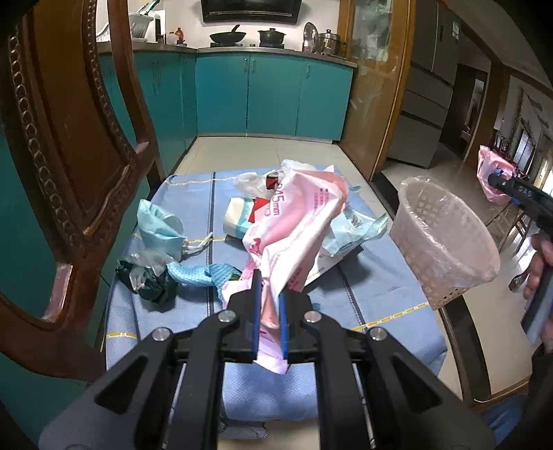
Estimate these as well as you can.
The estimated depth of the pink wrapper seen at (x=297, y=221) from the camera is 12.0 cm.
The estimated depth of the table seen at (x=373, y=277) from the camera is 25.4 cm.
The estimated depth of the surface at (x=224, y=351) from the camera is 6.0 cm.
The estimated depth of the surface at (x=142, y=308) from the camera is 20.7 cm.
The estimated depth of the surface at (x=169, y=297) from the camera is 21.3 cm.
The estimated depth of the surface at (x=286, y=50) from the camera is 121.1 cm.
